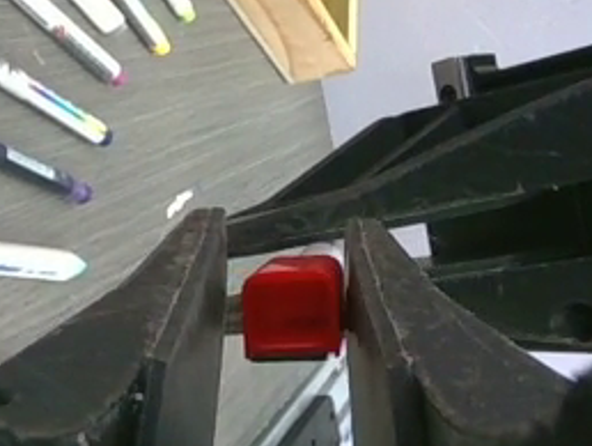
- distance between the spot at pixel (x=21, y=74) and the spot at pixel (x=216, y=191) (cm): 19.2
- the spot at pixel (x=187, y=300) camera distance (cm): 10.5
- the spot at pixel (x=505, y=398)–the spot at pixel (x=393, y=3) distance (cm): 73.1
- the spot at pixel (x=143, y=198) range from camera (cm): 46.4
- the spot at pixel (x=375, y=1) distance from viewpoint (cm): 78.0
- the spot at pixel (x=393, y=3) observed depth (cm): 77.5
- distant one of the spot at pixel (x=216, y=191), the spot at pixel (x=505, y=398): spot at pixel (x=216, y=191)
